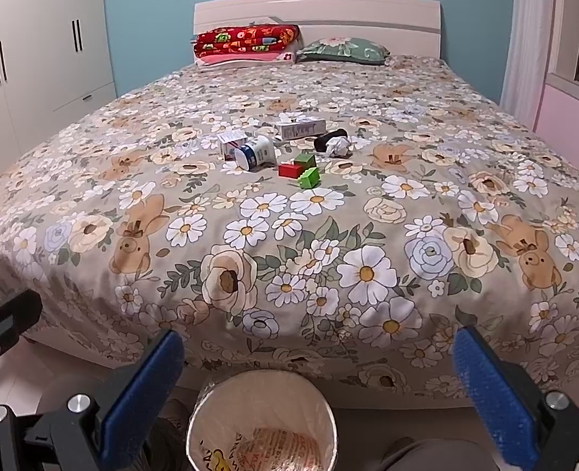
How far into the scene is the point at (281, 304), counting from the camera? about 42.4 centimetres
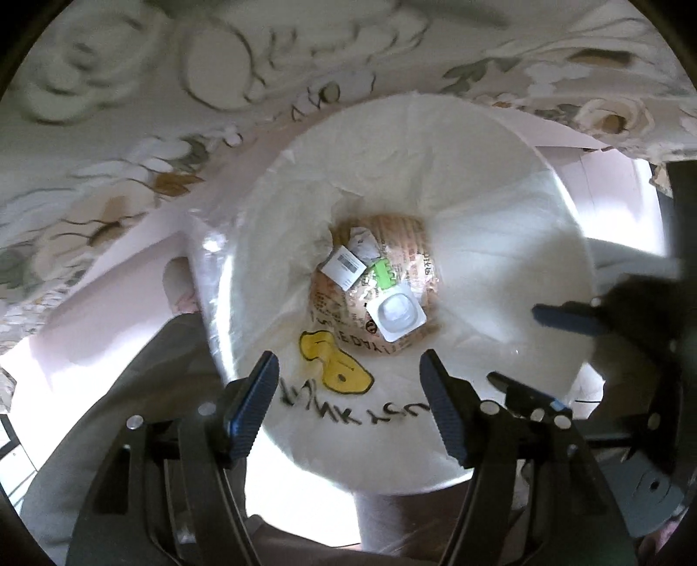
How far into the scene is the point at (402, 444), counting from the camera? about 18.4 centimetres
